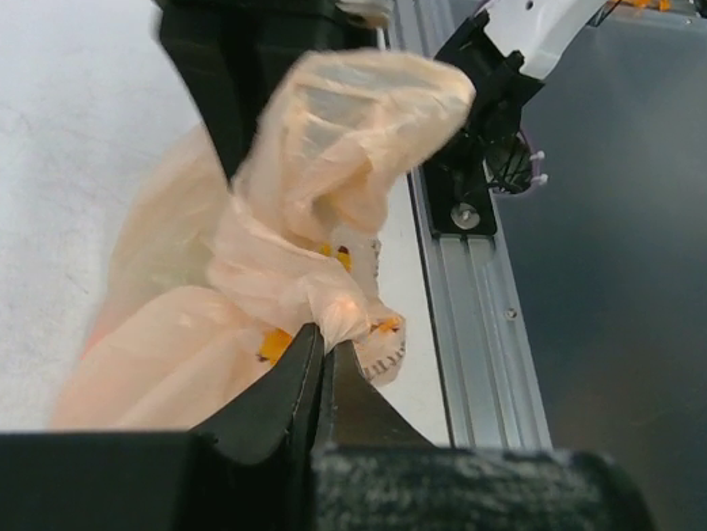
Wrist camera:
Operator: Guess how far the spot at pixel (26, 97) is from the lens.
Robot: About 19.3 inches.
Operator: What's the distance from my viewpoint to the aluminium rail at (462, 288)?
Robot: It's about 19.9 inches away.
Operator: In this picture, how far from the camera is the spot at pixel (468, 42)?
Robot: The spot at pixel (468, 42) sits about 17.4 inches away.
